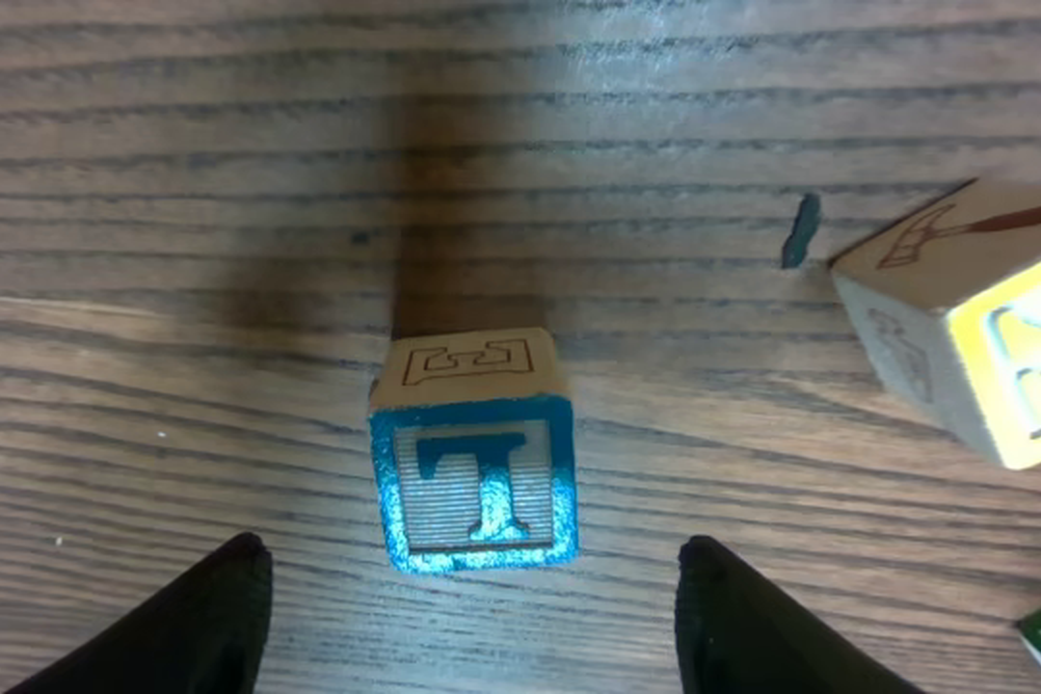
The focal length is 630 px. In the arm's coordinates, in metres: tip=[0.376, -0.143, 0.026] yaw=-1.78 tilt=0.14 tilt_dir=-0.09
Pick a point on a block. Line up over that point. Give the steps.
Block: pixel (469, 403)
Spot straight below the gripper: (460, 558)
Gap right in the image ≈ 0.001 m
Gap up in the image ≈ 0.027 m
Image right, in the arm's axes = (cos(yaw), sin(yaw)) = (cos(-1.78), sin(-1.78)) = (-0.208, -0.978)
Image up, in the arm's axes = (-sin(yaw), cos(yaw)) = (0.978, -0.208)
Move = gap right × image right + gap up × image up = 0.001 × (-0.208, -0.978) + 0.027 × (0.978, -0.208) = (0.026, -0.007) m
New position = tip + move = (0.376, -0.143) + (0.026, -0.007) = (0.402, -0.150) m
Length of the move = √(0.026² + (-0.007)²) = 0.027 m
Lined up already (within 0.02 m)? 0.027 ≥ 0.02, so no
